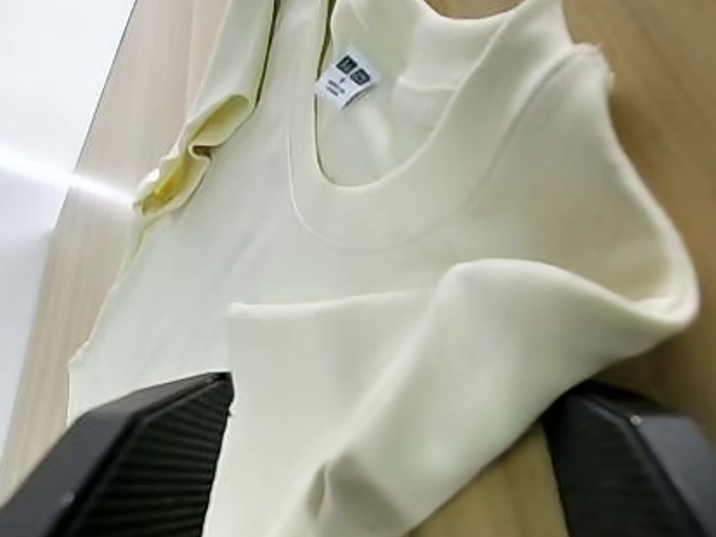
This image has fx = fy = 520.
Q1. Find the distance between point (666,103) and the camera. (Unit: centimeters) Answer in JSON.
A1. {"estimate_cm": 10.0}

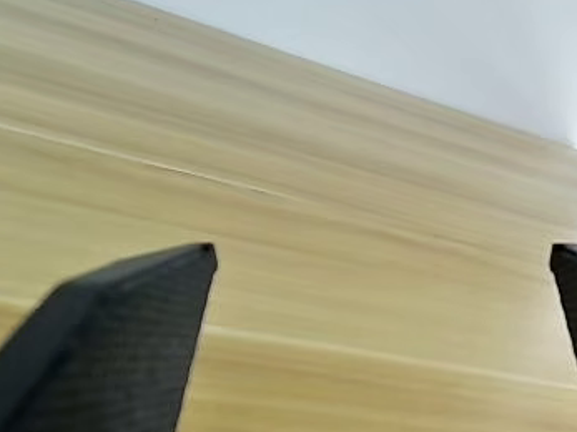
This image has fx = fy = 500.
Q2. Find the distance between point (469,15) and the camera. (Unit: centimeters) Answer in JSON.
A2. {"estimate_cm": 63.3}

